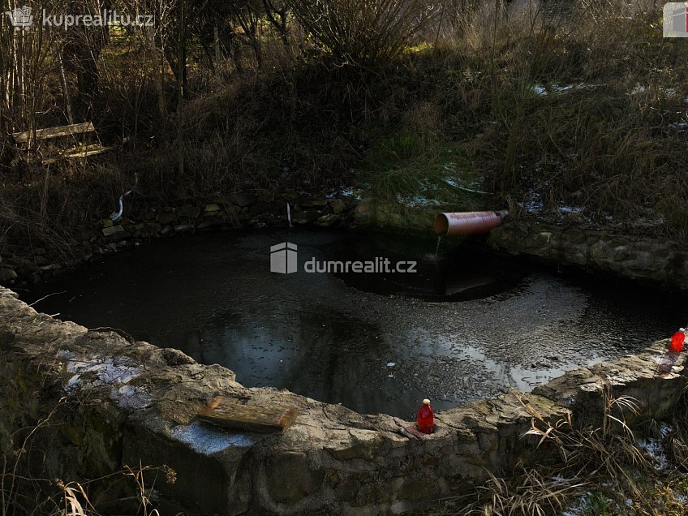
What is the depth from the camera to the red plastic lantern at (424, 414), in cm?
324.0
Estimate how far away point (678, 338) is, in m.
4.39
